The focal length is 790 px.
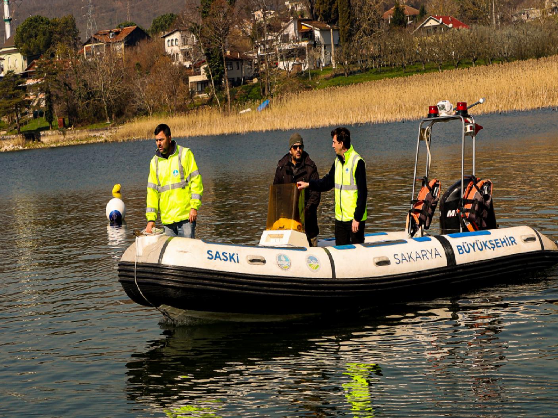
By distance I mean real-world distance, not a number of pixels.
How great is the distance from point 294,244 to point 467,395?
129 inches

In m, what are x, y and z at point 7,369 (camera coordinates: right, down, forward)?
(-2.89, 1.71, 8.36)

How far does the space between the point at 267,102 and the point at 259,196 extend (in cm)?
4375

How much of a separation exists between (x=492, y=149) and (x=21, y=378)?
21.6 m

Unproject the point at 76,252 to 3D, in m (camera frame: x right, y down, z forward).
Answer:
(-3.92, 0.84, 15.18)

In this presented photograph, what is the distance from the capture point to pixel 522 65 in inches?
1637

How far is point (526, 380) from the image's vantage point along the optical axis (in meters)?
6.96

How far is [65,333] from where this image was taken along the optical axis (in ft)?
31.3

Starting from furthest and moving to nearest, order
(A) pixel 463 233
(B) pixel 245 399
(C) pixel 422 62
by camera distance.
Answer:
(C) pixel 422 62 → (A) pixel 463 233 → (B) pixel 245 399

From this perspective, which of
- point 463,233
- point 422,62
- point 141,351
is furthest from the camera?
point 422,62

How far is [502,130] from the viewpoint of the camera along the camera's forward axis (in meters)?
32.2

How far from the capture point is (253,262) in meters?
8.83

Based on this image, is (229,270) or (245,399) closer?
(245,399)

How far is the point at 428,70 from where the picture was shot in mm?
71839

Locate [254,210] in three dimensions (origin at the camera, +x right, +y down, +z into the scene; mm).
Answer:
(-578, 42, 18403)

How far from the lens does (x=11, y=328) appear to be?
10008 millimetres

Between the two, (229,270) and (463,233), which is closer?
(229,270)

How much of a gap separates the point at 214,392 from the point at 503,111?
32.6 meters

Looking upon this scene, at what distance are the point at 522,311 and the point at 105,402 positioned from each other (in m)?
4.85

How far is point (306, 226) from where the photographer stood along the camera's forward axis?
10105mm

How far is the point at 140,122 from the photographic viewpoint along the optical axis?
65409 millimetres

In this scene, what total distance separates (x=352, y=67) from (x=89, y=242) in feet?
218

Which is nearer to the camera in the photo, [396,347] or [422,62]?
[396,347]
